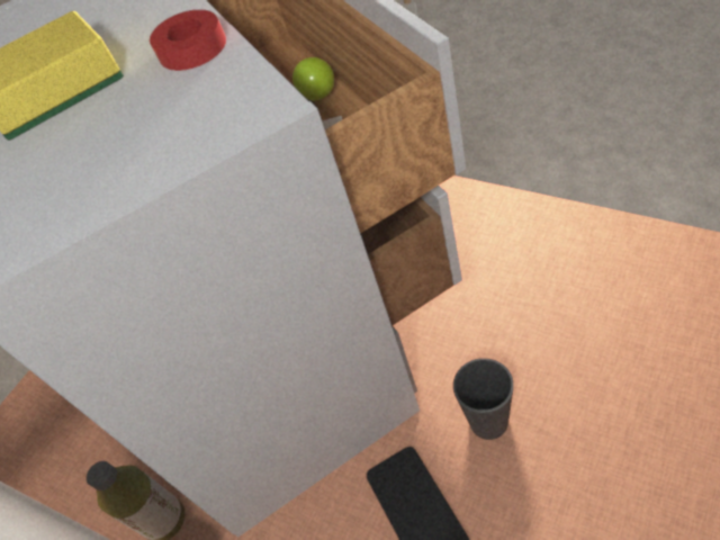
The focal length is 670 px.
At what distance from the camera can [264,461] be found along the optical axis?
2.574 ft

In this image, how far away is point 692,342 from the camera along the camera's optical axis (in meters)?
0.880

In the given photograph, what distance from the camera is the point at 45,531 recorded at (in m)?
0.576

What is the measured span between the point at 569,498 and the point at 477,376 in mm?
181

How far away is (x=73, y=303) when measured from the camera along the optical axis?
1.671ft

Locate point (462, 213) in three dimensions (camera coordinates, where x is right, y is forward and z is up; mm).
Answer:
(172, 1111, 95)

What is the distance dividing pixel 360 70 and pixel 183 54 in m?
0.219

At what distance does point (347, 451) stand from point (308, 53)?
515 mm

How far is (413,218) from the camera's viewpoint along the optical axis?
2.520 ft

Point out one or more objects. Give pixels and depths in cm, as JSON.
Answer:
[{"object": "ball", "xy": [313, 79], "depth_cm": 75.9}, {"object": "cup", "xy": [483, 394], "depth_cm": 87.2}, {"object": "sponge", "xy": [41, 74], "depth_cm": 55.8}]

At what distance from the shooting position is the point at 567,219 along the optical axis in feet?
3.456

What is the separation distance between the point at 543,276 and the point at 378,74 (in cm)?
45.4

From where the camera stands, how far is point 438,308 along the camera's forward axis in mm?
1006

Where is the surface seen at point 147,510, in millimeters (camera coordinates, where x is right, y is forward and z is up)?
(-254, 820, -288)

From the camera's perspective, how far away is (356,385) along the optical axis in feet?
2.576

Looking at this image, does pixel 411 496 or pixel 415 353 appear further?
pixel 415 353

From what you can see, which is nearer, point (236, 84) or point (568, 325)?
point (236, 84)

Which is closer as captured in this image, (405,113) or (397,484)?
(405,113)
